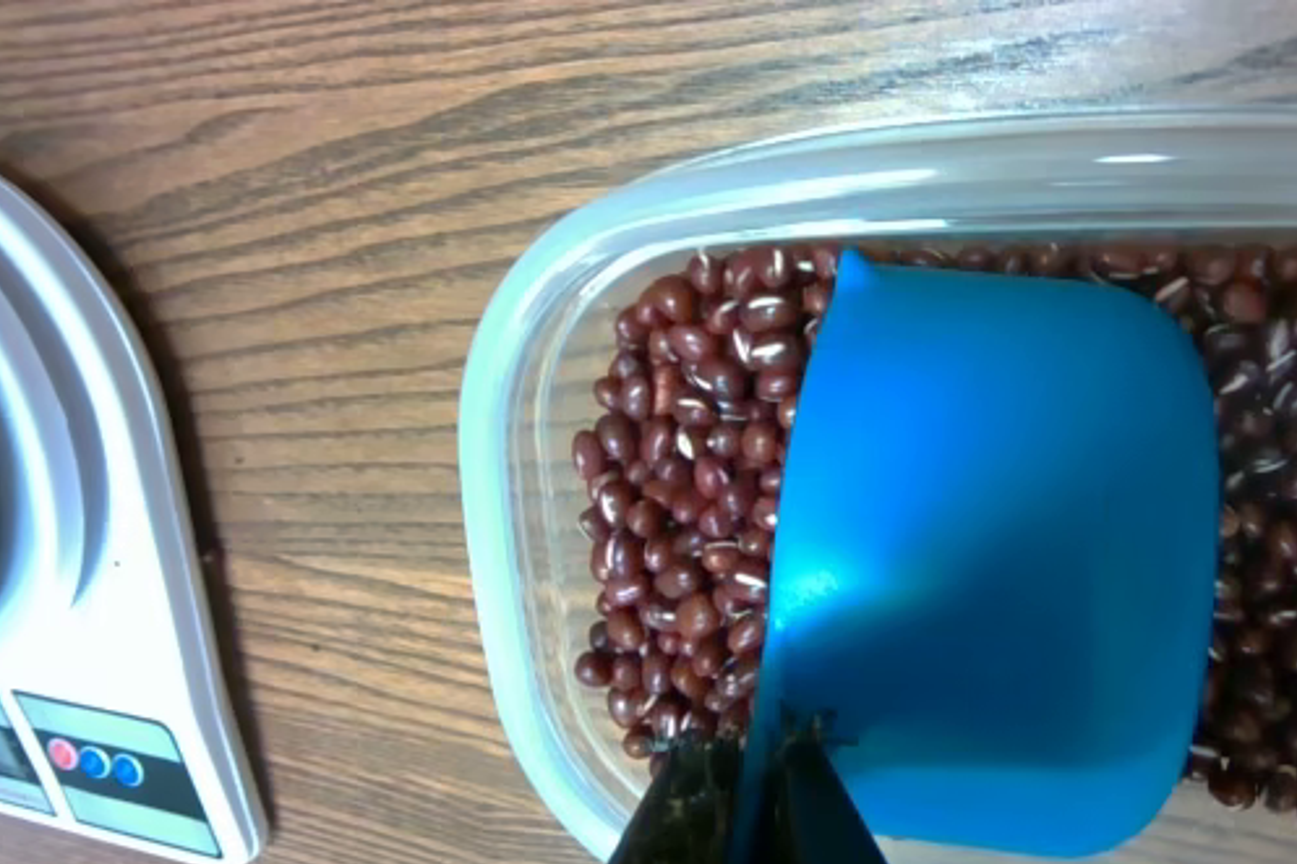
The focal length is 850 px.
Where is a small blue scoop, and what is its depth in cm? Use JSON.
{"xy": [992, 591], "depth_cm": 9.3}
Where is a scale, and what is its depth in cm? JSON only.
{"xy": [87, 721], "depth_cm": 25.9}
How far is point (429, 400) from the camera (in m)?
0.213
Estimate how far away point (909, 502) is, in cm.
9.3
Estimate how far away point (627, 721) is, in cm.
13.4
